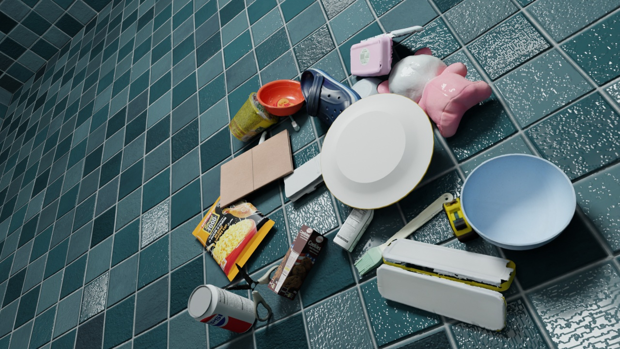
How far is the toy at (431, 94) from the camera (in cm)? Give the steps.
Edges: (397, 62), (468, 110)
Actual size parallel to the image plane: about 16.6 cm
Size in the image = sqrt((468 - 397)^2 + (110 - 62)^2) = 86 px
Focal length: about 440 px
Distance from the camera = focal length * actual size / size in the image = 440 * 16.6 / 86 = 84.9 cm
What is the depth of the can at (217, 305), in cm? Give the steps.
Edges: (189, 297), (255, 319)
Actual size parallel to the image plane: about 13.9 cm
Size in the image = sqrt((255 - 189)^2 + (319 - 297)^2) = 70 px
Distance from the camera = focal length * actual size / size in the image = 440 * 13.9 / 70 = 87.4 cm
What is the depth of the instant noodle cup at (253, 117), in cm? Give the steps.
Edges: (232, 134), (264, 107)
Actual size parallel to the image plane: about 11.1 cm
Size in the image = sqrt((264 - 232)^2 + (134 - 107)^2) = 42 px
Distance from the camera = focal length * actual size / size in the image = 440 * 11.1 / 42 = 116.3 cm
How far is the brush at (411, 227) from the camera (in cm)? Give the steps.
Edges: (357, 270), (450, 193)
Actual size parallel to the image plane: about 21.6 cm
Size in the image = sqrt((450 - 357)^2 + (270 - 193)^2) = 121 px
Distance from the camera = focal length * actual size / size in the image = 440 * 21.6 / 121 = 78.5 cm
